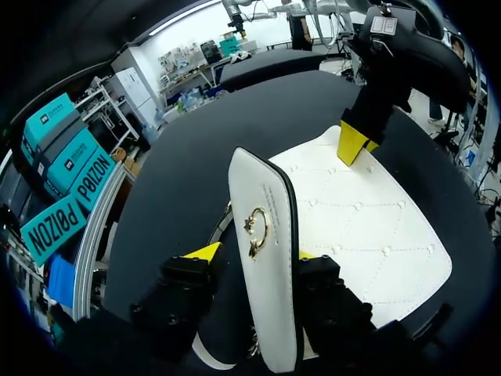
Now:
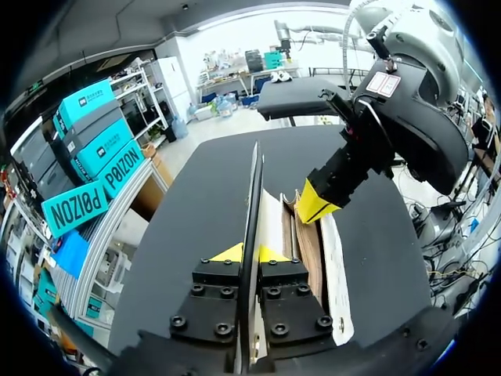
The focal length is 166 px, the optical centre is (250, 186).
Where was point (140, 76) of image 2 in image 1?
[101, 94]
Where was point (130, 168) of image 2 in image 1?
[102, 175]
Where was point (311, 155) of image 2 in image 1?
[287, 96]
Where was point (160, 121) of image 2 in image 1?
[130, 134]
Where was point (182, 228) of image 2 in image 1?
[152, 207]
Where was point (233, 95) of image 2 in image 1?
[197, 89]
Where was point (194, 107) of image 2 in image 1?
[161, 112]
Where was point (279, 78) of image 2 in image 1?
[238, 57]
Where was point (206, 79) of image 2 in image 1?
[167, 82]
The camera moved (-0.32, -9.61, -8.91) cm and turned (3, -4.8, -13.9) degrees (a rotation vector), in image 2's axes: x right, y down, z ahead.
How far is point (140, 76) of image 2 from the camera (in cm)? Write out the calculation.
Match in image 1: (101, 94)
Lens distortion: too large to triangulate
Depth ≈ 252.0 cm
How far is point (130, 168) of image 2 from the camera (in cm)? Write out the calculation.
Match in image 1: (102, 175)
Lens distortion: too large to triangulate
Depth ≈ 77.1 cm
